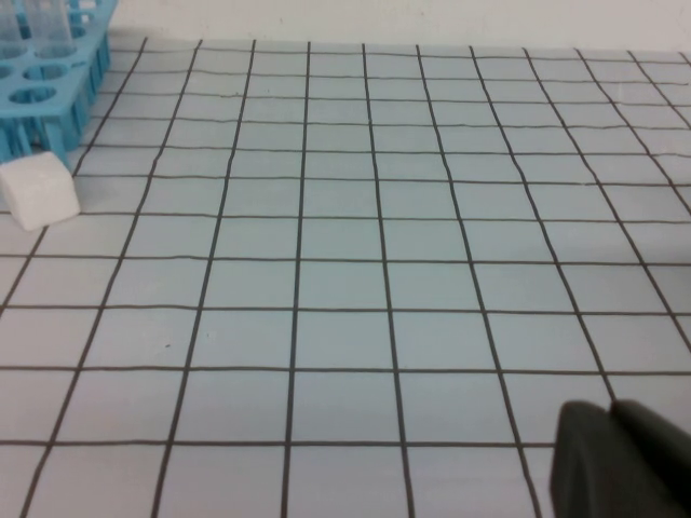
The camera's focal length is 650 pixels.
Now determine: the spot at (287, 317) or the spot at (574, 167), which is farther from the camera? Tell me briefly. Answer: The spot at (574, 167), by depth.
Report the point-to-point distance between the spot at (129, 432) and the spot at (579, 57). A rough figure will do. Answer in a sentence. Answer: My estimate is 471 mm.
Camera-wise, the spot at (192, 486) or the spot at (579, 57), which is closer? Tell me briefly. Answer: Going with the spot at (192, 486).
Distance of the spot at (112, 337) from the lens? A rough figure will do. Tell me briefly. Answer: Close to 299 mm.
